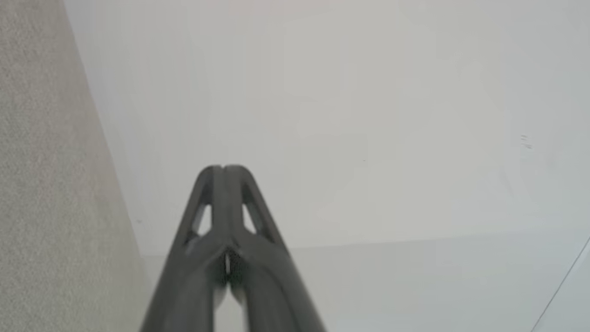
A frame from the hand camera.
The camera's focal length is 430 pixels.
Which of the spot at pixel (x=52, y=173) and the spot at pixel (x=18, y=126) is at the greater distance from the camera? spot at pixel (x=52, y=173)
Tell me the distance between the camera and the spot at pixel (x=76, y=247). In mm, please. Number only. 335
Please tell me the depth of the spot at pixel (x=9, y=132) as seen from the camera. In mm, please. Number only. 235
